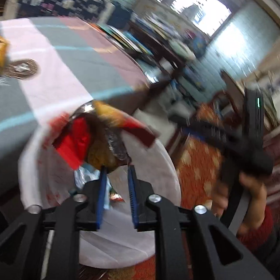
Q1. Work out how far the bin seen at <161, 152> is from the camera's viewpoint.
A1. 32cm

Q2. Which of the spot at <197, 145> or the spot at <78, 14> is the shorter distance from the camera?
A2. the spot at <197, 145>

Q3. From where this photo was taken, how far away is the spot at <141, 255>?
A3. 17cm

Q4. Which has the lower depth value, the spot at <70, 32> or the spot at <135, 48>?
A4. the spot at <70, 32>

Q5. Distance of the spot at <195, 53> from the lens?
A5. 138cm

